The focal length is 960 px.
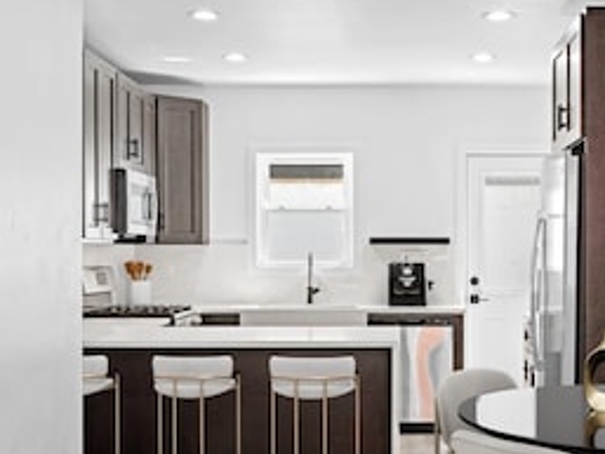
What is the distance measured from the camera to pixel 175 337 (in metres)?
4.51

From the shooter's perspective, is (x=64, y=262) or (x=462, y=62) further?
(x=462, y=62)

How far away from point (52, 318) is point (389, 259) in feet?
13.9

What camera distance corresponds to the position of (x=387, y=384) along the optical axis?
4.45 metres

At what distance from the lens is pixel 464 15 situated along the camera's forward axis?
16.2ft

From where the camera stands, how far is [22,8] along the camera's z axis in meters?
2.90

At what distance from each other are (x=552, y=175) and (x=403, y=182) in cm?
238

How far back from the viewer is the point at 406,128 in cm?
707

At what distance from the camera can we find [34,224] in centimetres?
295

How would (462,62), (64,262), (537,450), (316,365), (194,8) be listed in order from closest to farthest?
(537,450) < (64,262) < (316,365) < (194,8) < (462,62)

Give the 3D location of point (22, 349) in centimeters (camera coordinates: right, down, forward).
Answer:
(-80, 36, 286)

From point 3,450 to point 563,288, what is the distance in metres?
2.66

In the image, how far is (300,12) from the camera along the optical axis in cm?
499

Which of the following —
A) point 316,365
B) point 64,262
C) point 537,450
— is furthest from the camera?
point 316,365

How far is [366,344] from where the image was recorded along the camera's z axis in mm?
4381

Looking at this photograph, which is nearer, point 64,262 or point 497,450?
point 497,450

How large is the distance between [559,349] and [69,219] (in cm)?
242

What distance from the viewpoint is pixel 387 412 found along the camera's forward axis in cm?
444

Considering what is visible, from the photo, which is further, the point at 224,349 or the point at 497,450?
the point at 224,349

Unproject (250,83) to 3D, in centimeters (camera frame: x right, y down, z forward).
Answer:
(-36, -104, 707)

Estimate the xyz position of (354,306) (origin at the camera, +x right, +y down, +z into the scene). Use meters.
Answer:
(0.38, 0.57, 6.84)

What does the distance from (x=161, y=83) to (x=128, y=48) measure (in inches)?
46.0

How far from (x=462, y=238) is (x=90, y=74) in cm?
295
